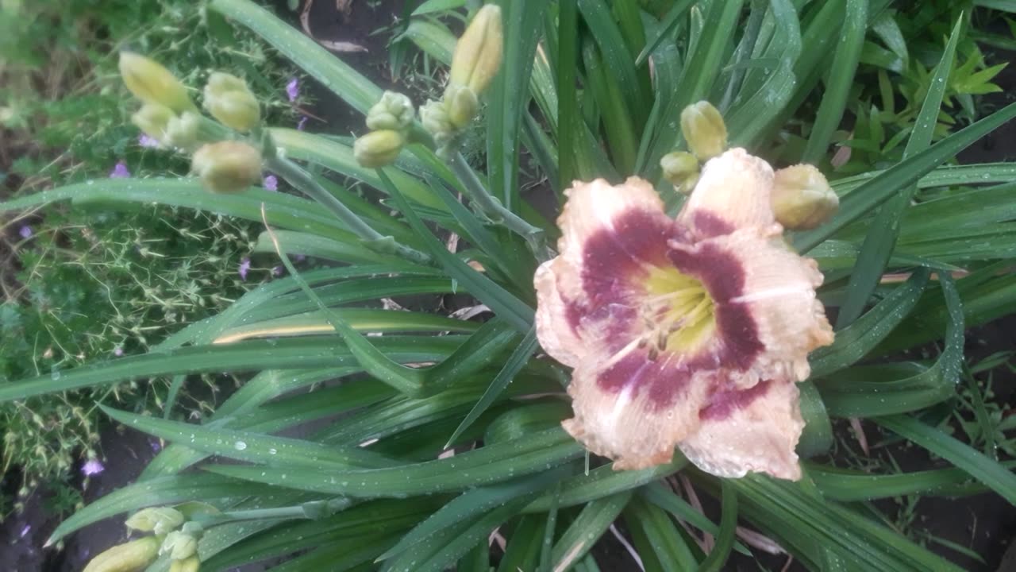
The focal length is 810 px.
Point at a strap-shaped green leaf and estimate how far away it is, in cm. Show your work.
Position in the image: (897, 203)
Edge pixels: (842, 326), (961, 17)
Size in the image = √((961 - 842)² + (326 - 17)²) = 331 px
True size ≈ 16.3 cm
Depth = focal length · true size / size in the image = 810 · 16.3 / 331 = 39.9 cm
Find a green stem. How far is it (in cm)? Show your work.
Position in the image: (341, 210)
Edge pixels: (267, 158), (425, 264)
Size in the image = √((425 - 267)² + (264 - 158)²) = 190 px
True size ≈ 8.1 cm
Depth = focal length · true size / size in the image = 810 · 8.1 / 190 = 34.5 cm
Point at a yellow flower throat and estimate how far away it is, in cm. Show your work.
Position in the image: (675, 312)
Edge pixels: (670, 268), (681, 352)
Size in the image = √((681 - 670)² + (352 - 268)²) = 85 px
True size ≈ 3.8 cm
Depth = focal length · true size / size in the image = 810 · 3.8 / 85 = 36.2 cm
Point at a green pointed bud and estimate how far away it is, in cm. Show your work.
Position in the image: (153, 83)
Edge pixels: (120, 59), (195, 109)
Size in the image = √((195 - 120)² + (109 - 59)²) = 90 px
True size ≈ 3.5 cm
Depth = focal length · true size / size in the image = 810 · 3.5 / 90 = 31.5 cm
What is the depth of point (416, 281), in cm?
52.7
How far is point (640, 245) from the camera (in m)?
0.342
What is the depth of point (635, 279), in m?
0.357
